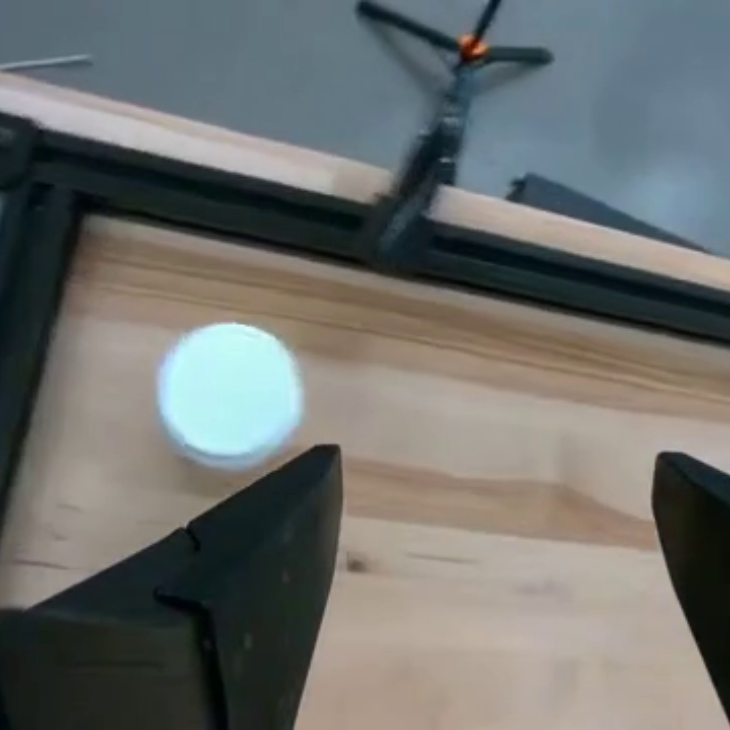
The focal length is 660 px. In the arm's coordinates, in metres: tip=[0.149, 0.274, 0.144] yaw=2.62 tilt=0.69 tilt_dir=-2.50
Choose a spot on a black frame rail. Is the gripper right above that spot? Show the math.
Black frame rail: pixel (465, 252)
Where the gripper would land: (352, 526)
Offset right in the image ≈ 0.038 m
Offset up in the image ≈ 0.107 m
Image right, in the arm's axes = (cos(yaw), sin(yaw)) = (cos(2.62), sin(2.62)) = (-0.867, 0.498)
Image up, in the arm's axes = (-sin(yaw), cos(yaw)) = (-0.498, -0.867)
Move = offset right × image right + offset up × image up = 0.038 × (-0.867, 0.498) + 0.107 × (-0.498, -0.867) = (-0.086, -0.074) m
Goal = tip + move = (0.149, 0.274) + (-0.086, -0.074) = (0.063, 0.200) m
Distance to move = √((-0.086)² + (-0.074)²) = 0.113 m
Lined up (within 0.02 m)? 0.113 ≥ 0.02, so no
